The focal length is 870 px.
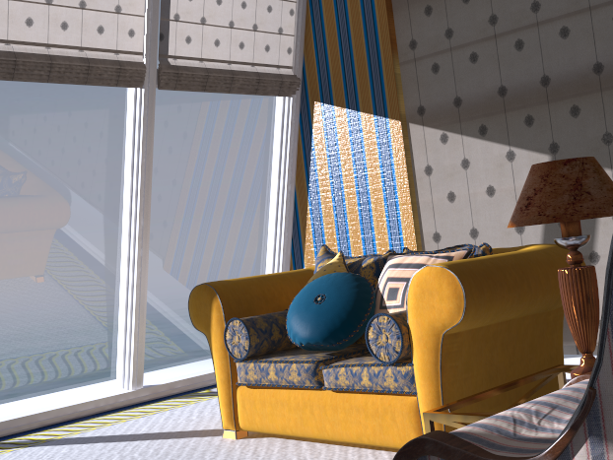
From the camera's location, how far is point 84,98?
29.0m

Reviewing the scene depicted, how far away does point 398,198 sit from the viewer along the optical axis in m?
6.34

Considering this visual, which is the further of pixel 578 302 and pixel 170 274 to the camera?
pixel 170 274

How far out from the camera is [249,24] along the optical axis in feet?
21.3

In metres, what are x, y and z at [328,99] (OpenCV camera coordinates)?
(0.17, -1.01, 6.74)

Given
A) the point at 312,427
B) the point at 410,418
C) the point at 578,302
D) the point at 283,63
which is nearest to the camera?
the point at 578,302

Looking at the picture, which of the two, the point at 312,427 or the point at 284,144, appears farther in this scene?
the point at 284,144

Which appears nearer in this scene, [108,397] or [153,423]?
[153,423]

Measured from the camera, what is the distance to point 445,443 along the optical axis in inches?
71.7

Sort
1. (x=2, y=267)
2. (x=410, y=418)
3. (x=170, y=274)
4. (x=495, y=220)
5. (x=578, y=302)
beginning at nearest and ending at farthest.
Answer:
1. (x=578, y=302)
2. (x=410, y=418)
3. (x=495, y=220)
4. (x=2, y=267)
5. (x=170, y=274)

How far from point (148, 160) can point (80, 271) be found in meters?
23.5

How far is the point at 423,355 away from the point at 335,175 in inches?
130

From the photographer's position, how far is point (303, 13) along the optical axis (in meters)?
6.81

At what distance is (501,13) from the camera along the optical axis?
569cm

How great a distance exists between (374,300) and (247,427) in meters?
0.96

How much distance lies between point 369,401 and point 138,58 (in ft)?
10.0

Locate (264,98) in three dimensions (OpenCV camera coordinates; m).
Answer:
(-1.57, -4.93, 32.43)

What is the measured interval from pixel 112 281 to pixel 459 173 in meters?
24.6

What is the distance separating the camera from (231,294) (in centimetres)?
462

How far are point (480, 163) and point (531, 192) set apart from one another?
2.83 metres

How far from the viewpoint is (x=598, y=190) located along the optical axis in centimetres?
300

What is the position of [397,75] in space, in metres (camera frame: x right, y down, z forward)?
(0.66, -1.12, 6.31)

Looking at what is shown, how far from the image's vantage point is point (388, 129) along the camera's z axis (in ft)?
20.9
